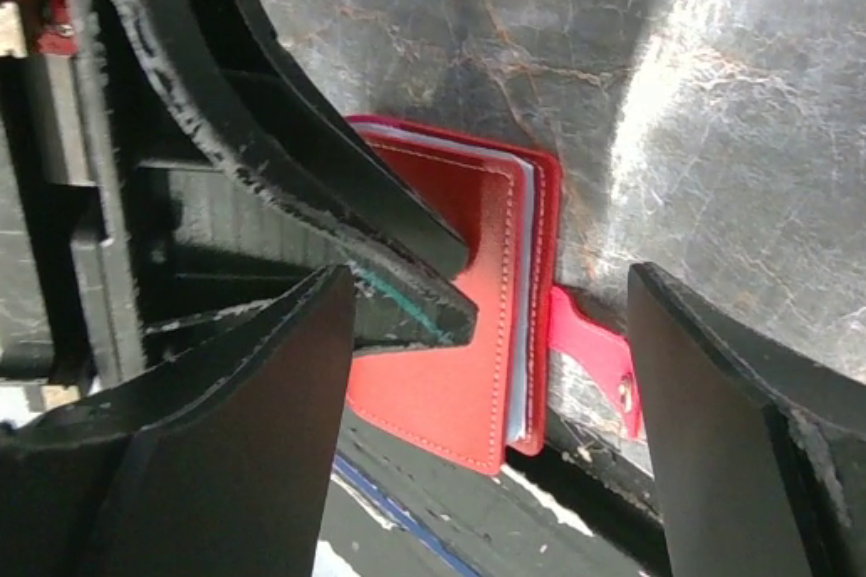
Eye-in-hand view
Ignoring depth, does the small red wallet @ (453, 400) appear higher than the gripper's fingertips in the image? No.
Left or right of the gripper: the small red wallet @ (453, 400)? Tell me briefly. It's left for the small red wallet @ (453, 400).
